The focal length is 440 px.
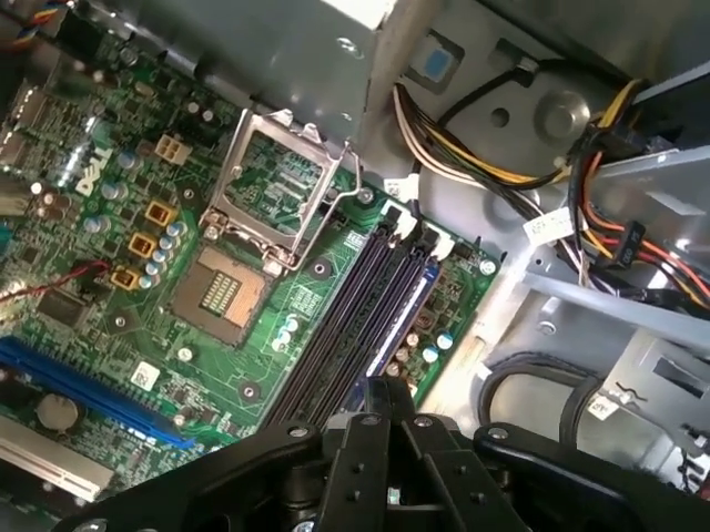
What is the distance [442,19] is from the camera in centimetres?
21.9

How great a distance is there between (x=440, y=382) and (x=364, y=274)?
7.8 centimetres

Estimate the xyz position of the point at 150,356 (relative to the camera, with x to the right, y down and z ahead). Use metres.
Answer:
(-0.106, 0.044, 0.225)

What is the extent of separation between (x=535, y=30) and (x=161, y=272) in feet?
0.733

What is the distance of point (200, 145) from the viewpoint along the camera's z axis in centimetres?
21.2

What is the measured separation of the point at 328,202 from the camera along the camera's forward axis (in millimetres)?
213

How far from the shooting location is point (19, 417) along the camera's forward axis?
0.223m

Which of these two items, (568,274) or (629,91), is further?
(568,274)

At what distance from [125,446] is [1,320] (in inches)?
3.53

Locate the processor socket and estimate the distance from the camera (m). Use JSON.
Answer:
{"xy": [279, 183], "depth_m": 0.216}

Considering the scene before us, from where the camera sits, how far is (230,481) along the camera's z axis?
90 mm

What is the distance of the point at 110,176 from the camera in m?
0.214

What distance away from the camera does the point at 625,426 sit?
0.251 m

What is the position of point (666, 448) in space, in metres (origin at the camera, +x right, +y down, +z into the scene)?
(0.178, 0.101, 0.248)

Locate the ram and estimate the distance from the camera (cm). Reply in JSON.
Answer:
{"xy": [402, 316], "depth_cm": 20.6}

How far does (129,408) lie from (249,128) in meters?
0.150

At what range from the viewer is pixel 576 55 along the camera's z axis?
0.217 meters

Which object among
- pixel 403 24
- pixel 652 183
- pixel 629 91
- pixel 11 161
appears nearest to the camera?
pixel 403 24

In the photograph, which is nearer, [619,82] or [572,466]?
[572,466]
